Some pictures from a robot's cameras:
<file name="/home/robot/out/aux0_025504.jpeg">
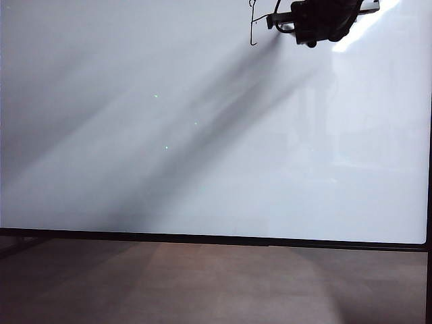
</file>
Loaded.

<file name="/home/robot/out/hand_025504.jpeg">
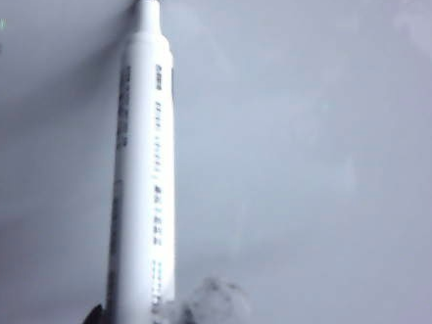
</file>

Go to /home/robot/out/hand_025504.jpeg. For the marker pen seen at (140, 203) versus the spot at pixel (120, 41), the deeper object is the spot at pixel (120, 41).
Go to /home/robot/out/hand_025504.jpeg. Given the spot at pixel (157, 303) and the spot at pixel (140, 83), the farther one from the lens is the spot at pixel (140, 83).
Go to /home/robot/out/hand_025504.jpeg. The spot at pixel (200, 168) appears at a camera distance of one hundred seventy-two millimetres.
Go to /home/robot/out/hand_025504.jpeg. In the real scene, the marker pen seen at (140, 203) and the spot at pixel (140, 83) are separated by thirty-five millimetres, point to point.
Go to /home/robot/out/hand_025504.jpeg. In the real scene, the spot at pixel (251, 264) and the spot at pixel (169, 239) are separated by ninety-nine millimetres, point to point.
